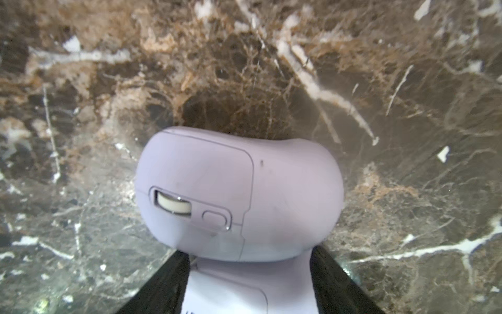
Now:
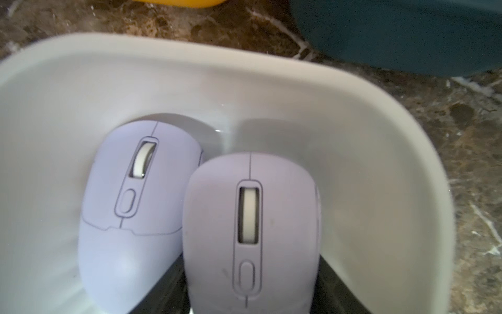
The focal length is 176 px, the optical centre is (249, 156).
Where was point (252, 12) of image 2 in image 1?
out of view
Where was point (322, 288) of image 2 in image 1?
on the gripper
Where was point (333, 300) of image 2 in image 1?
on the gripper
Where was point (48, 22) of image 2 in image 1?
out of view
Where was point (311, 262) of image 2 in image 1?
moved
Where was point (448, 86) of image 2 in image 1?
out of view
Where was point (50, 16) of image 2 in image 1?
out of view
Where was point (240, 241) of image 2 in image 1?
moved
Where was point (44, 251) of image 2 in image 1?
out of view
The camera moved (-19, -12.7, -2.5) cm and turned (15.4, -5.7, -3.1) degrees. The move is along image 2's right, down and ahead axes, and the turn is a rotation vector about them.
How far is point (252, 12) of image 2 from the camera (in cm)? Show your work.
In image 1: out of view, so can't triangulate
Depth ≈ 12.0 cm
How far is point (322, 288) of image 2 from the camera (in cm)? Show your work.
In image 1: it moves with the camera, so can't triangulate
Depth ≈ 7.0 cm
